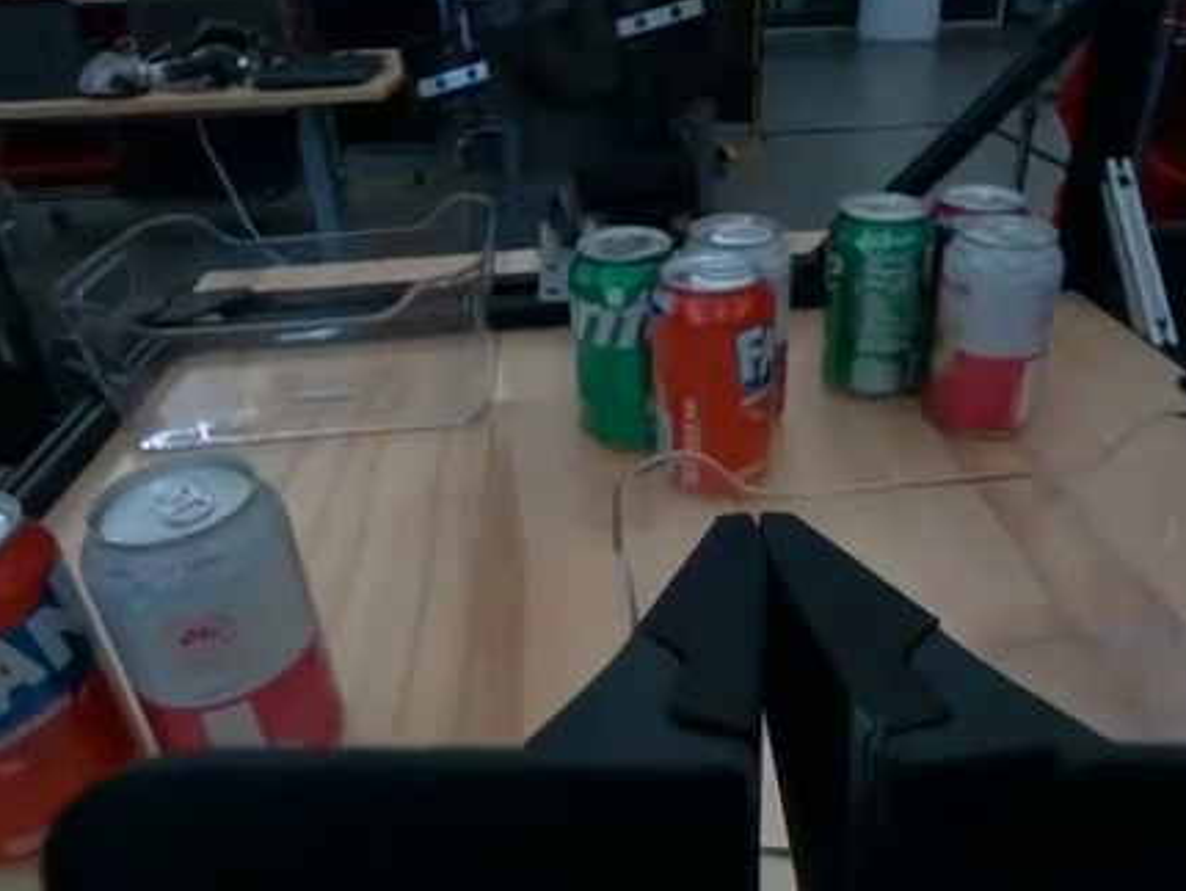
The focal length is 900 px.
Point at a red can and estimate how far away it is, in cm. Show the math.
Location: (715, 337)
Edge pixels: (714, 252), (714, 459)
Size in pixels = 459 - 252 = 207 px
Physical size ~ 10.9 cm
Depth = focal length * physical size / size in pixels = 900 * 10.9 / 207 = 47.4 cm
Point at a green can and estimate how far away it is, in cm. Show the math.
Location: (621, 252)
Edge pixels: (604, 444), (623, 226)
Size in pixels = sqrt((623 - 604)**2 + (444 - 226)**2) = 219 px
Physical size ~ 13.0 cm
Depth = focal length * physical size / size in pixels = 900 * 13.0 / 219 = 53.4 cm
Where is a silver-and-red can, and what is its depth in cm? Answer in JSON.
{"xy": [194, 575], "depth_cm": 28.0}
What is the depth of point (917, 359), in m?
0.571
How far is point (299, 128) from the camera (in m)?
2.639
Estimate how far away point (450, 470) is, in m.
0.533
